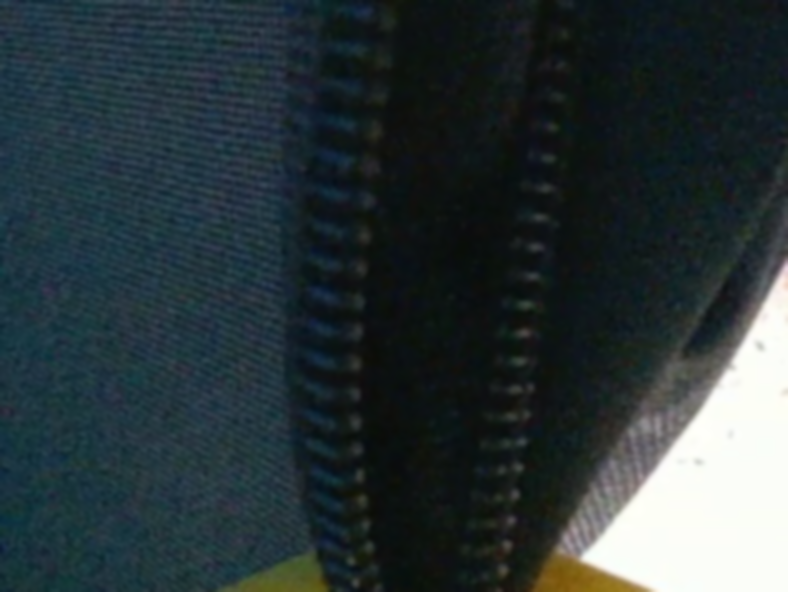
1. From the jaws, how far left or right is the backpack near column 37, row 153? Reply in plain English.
In the left-right direction, the backpack near column 37, row 153 is displaced from the claw by 8.1 centimetres to the left.
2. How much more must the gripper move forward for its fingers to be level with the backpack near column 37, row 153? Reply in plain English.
Along the gripper's pointing direction, the backpack near column 37, row 153 lies ahead of the fingertips by 10.1 centimetres.
